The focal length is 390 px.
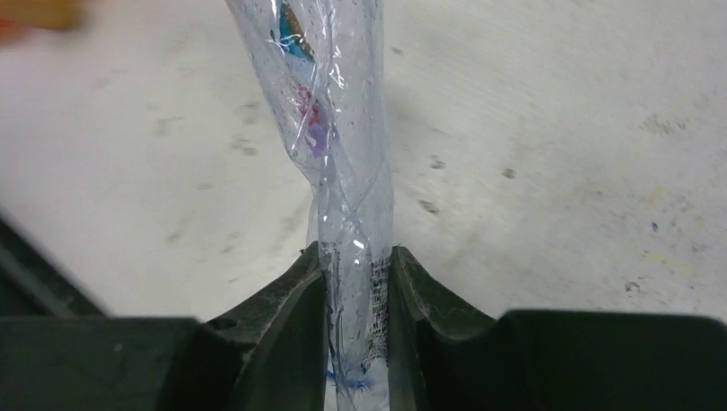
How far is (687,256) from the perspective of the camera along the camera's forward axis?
0.178 meters

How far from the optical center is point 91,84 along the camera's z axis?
0.266m

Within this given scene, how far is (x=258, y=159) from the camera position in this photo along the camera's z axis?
0.231m

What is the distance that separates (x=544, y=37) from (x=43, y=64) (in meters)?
0.335

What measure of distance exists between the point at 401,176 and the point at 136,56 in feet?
0.655

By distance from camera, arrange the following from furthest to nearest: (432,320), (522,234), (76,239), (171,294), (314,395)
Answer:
(76,239), (171,294), (522,234), (314,395), (432,320)

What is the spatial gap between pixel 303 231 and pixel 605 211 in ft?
0.509

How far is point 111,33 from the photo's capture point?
26.9 centimetres

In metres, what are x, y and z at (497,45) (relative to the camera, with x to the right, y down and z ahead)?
(0.074, -0.088, 0.213)

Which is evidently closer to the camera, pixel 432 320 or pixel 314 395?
pixel 432 320

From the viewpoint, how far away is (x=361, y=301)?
0.393 feet

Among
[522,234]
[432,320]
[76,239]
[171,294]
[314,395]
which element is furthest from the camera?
[76,239]

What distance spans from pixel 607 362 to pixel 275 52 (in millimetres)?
106

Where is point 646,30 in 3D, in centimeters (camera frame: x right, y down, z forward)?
(14.7, -9.1, 19.8)

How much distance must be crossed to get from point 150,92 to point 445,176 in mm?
198

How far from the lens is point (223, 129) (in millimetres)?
239

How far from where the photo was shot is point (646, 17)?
7.84 inches

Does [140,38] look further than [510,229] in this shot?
Yes

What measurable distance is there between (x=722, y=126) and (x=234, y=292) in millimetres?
264

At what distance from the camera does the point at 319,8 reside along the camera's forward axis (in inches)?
4.07

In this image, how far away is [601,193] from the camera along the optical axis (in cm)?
19.0

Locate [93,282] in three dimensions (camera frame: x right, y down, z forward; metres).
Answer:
(-0.167, 0.048, 0.240)

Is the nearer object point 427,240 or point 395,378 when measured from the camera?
point 395,378
